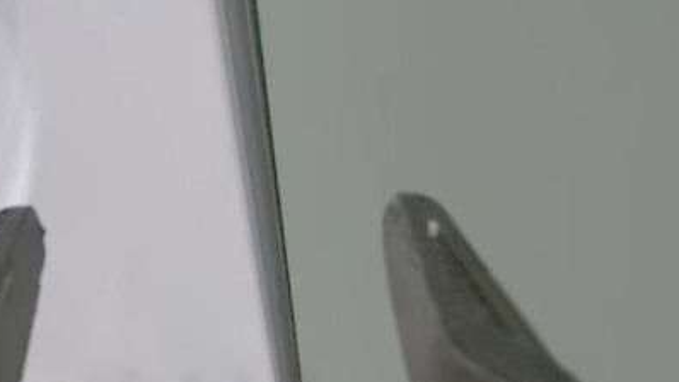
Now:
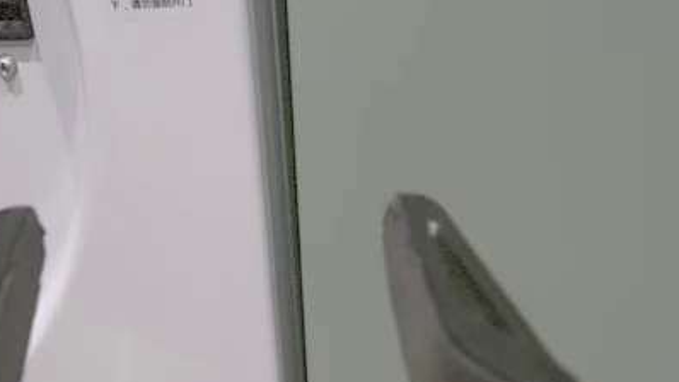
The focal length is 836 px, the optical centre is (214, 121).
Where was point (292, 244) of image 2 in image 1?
[265, 141]
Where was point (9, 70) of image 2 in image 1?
out of view
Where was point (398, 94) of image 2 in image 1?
out of view
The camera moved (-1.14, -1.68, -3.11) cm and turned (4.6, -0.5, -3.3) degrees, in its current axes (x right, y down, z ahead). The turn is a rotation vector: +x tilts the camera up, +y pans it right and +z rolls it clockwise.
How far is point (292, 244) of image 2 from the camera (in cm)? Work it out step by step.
Match in image 1: (265, 141)
Lens distortion: small
With the camera's turn undone = (265, 141) rotated by (-4.6, 0.5, 3.3) degrees = (269, 212)
Disparity in y = 212 - 244 = -32 px
Pixels from centre = 212 - 121 = 91 px
Depth = (focal length * move down - pixels from centre * move ahead) / disparity = (836 * (-1.68) - 91 * (-3.11)) / (-32) = (-1404.48 - (-283.01)) / (-32) = -1121.47 / (-32) = 35.0 cm
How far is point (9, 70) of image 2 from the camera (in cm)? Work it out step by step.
Match in image 1: out of view, so can't triangulate
Estimated depth ~ 33.4 cm
